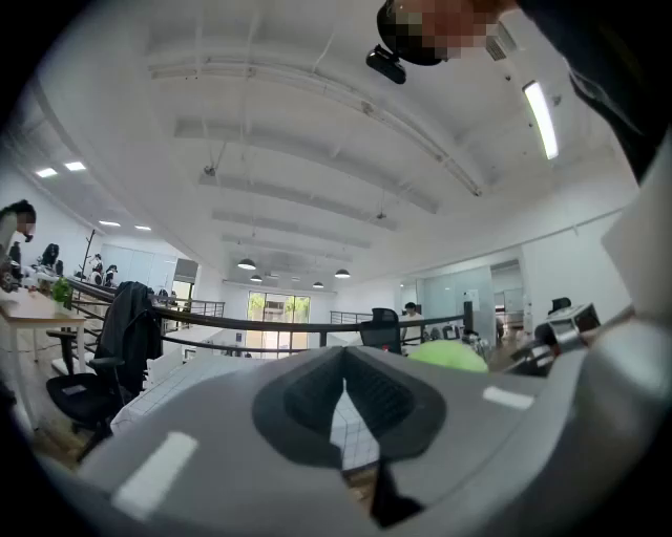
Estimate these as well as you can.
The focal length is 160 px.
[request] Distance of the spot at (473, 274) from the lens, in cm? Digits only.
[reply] 378.4
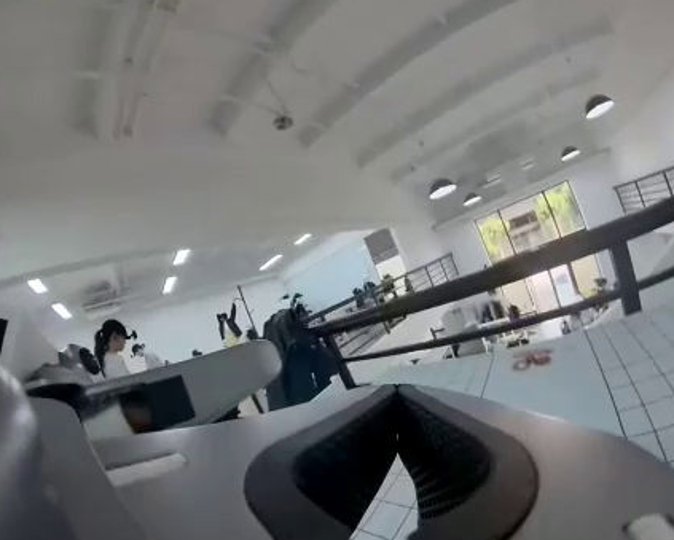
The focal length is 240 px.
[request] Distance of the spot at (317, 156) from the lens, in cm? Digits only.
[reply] 374.1
